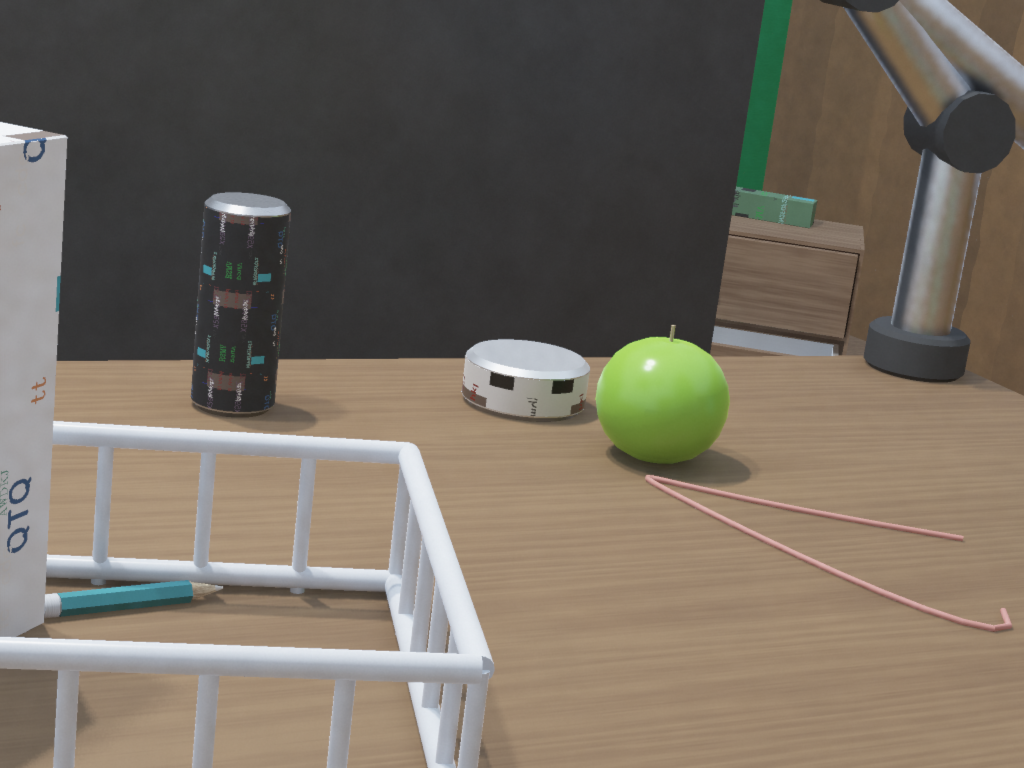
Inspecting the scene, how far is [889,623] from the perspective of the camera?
0.896m

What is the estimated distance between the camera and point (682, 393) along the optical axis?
1.064 m

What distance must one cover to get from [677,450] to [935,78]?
1.409ft

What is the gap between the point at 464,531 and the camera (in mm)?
951

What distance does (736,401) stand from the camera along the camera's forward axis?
1267mm

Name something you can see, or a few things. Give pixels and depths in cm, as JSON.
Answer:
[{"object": "pencil", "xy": [125, 598], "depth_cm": 79.8}]

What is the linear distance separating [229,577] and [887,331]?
2.364 ft

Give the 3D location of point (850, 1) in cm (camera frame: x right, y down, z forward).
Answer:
(24.8, -28.0, 128.0)

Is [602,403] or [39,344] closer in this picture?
[39,344]

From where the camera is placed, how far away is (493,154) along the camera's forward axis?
1651 millimetres

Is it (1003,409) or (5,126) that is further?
(1003,409)

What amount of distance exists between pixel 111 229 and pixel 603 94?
48.7 centimetres

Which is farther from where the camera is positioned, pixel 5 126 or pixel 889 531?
pixel 889 531

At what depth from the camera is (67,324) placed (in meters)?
1.528

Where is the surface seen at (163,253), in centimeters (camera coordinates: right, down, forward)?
(-30.8, -11.5, 154.5)

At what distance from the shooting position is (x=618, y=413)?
1076 mm

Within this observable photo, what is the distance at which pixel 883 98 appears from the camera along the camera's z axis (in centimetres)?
486.8

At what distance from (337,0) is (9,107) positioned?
29.9 cm
